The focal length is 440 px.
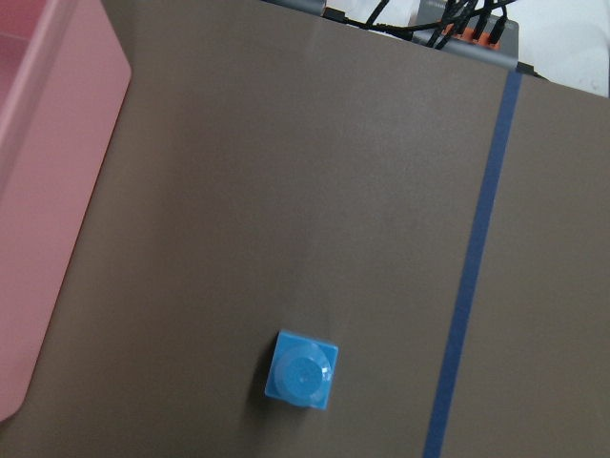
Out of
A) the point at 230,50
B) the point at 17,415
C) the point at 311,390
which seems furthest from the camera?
the point at 230,50

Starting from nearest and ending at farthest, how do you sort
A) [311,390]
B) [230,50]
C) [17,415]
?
[311,390] → [17,415] → [230,50]

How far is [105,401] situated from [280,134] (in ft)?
0.619

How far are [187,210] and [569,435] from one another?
26.4 cm

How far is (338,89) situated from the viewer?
291mm

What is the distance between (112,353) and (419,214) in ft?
0.661

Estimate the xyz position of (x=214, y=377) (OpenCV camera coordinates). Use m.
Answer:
(-0.053, 0.086, 0.254)

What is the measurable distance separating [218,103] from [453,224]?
0.553 ft

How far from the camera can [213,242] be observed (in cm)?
26.8

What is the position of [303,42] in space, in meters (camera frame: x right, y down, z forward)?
(-0.002, -0.124, 0.296)

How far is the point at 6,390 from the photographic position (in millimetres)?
220

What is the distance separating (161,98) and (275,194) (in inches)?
3.81

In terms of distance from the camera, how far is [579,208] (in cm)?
28.4

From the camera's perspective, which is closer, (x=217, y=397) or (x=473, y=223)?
(x=217, y=397)

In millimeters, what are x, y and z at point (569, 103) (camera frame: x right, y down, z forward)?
(178, -84, 297)

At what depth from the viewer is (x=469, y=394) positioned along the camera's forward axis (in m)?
0.259

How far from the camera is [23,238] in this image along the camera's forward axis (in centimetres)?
20.1

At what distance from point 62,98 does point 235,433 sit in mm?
196

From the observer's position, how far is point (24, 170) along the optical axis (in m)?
0.188

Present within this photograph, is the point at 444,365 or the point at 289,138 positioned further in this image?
the point at 289,138

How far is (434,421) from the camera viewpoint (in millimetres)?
255

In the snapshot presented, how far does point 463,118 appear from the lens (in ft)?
0.956
